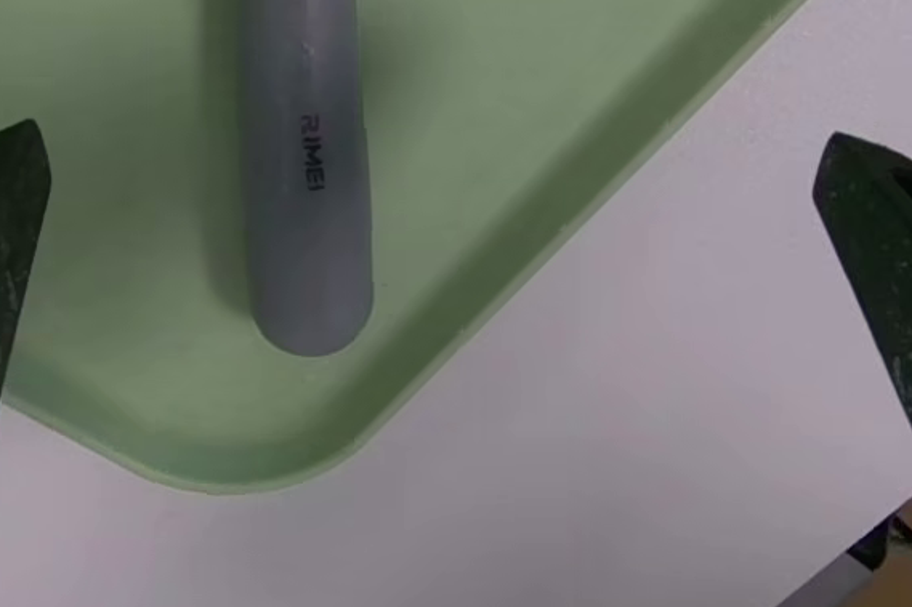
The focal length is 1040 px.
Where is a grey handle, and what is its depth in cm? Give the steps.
Position in the image: (300, 29)
Opposite edges: (242, 132), (362, 125)
Apparent size = sqrt((362 - 242)**2 + (132 - 125)**2) = 120 px
True size ~ 2.0 cm
Distance = focal length * true size / apparent size = 1040 * 2.0 / 120 = 17.3 cm
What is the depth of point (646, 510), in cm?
24.8
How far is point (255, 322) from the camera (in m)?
0.194
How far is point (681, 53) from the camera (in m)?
0.194
